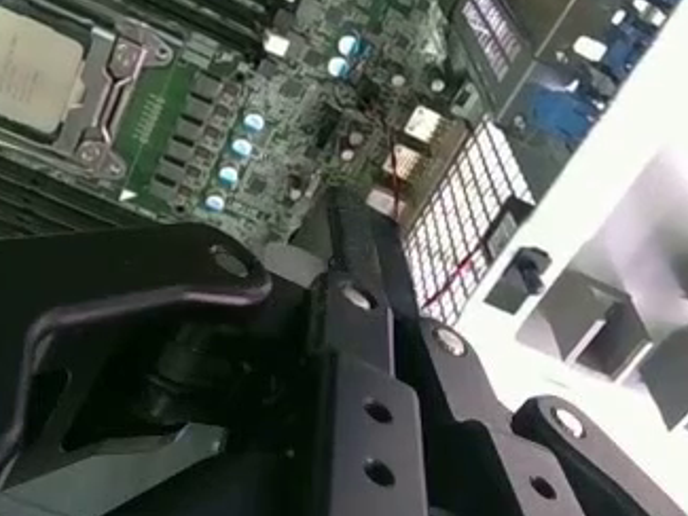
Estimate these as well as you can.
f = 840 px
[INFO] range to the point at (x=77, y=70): 33.1 centimetres
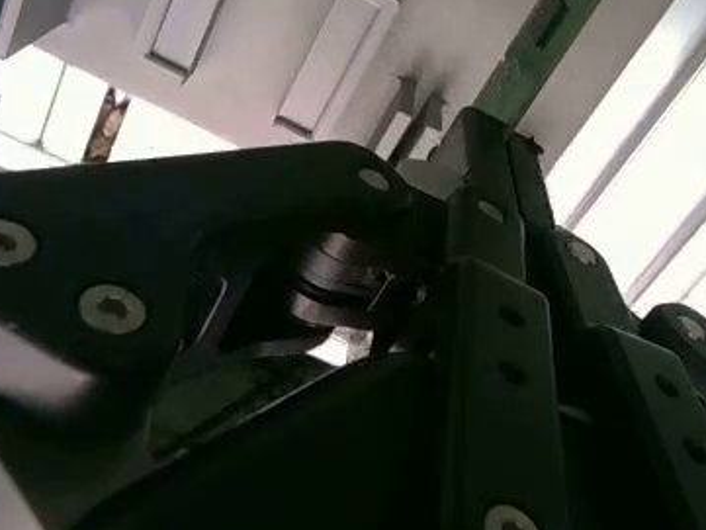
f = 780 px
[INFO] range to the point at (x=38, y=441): 7.5 centimetres
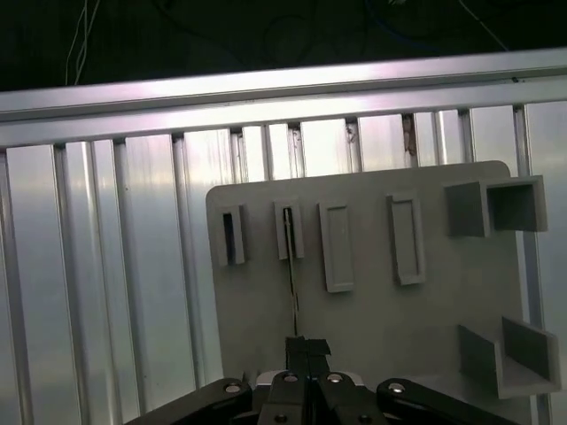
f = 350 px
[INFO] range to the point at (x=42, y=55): 106.0 centimetres
